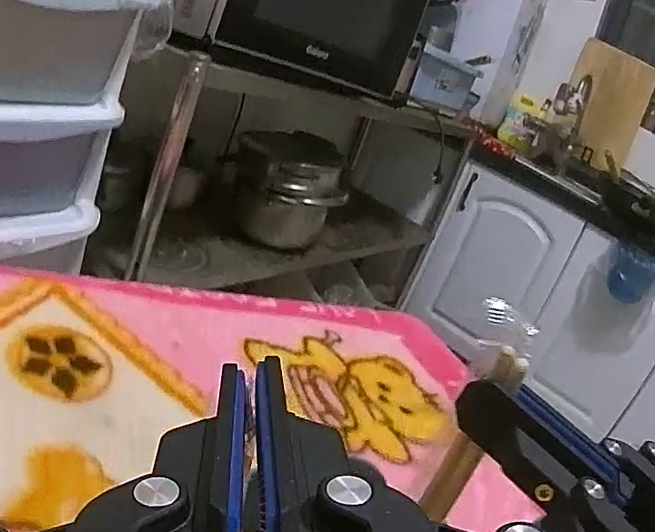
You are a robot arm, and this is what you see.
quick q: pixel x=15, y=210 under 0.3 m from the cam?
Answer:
no
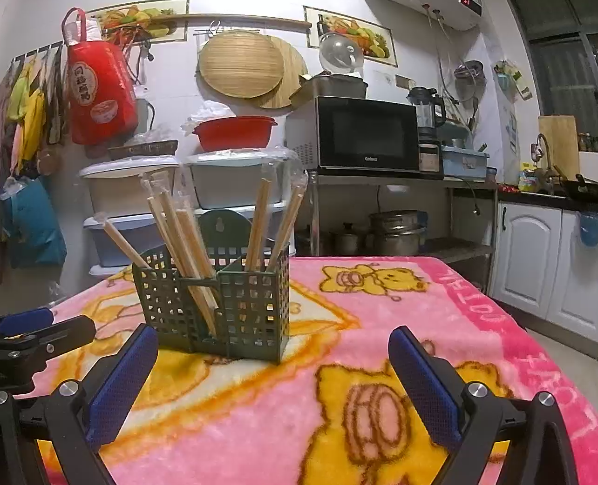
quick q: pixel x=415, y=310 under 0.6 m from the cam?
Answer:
yes
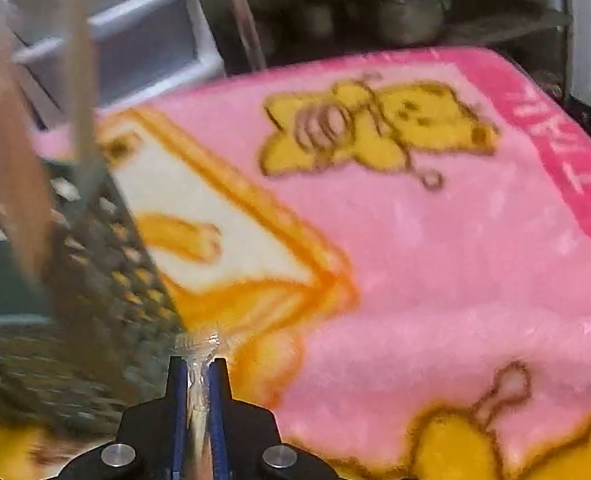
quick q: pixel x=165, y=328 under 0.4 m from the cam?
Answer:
yes
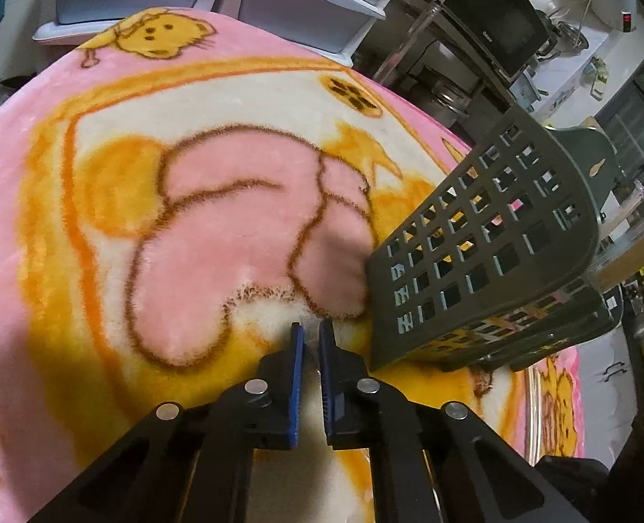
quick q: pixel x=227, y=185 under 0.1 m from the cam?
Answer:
no
